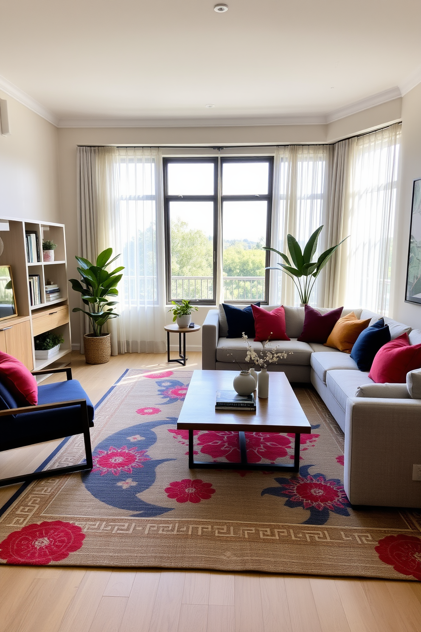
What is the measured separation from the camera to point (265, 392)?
3074 mm

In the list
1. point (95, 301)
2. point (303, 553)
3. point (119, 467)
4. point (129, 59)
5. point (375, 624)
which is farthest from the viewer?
point (95, 301)

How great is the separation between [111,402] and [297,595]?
2674 millimetres

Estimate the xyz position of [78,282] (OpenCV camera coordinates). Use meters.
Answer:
(-1.71, -0.44, 5.43)

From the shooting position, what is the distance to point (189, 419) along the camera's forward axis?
8.71ft

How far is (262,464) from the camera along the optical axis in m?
2.87

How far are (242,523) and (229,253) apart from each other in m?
4.32

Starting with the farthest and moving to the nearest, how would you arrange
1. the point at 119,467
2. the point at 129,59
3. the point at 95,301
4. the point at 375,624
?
the point at 95,301, the point at 129,59, the point at 119,467, the point at 375,624

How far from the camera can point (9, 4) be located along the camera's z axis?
110 inches

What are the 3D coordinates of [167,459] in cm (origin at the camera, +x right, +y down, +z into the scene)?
(-31, 103, 299)

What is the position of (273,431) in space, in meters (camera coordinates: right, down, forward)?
(0.39, 0.70, 2.56)

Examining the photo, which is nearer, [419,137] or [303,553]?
[303,553]

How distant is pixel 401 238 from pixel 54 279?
13.5 feet

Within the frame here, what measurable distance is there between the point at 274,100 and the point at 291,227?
5.35 ft

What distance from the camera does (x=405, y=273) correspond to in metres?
4.32

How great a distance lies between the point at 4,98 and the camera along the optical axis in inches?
169

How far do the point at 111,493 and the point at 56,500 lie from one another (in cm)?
32

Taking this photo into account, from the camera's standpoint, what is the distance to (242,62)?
378 centimetres

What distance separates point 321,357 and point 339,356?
18 centimetres

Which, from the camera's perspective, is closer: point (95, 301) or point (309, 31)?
point (309, 31)

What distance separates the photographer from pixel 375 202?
16.4 ft

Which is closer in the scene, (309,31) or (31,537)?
(31,537)

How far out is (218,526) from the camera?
88.5 inches
